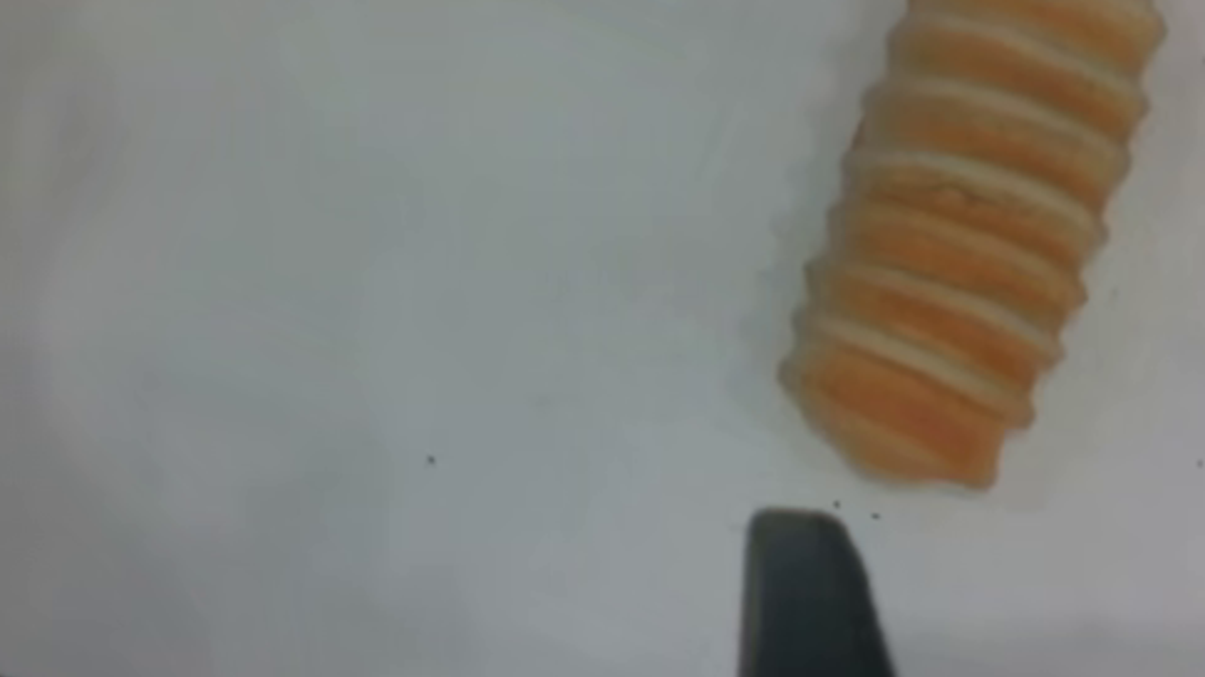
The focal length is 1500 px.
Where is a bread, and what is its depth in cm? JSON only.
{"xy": [988, 157], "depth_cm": 35.8}
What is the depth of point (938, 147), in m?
0.362
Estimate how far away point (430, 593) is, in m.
0.398
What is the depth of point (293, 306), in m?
0.427
